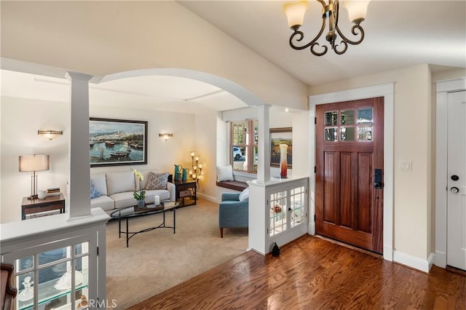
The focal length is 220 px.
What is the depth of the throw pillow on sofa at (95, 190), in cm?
437.9
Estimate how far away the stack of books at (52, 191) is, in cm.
401.0
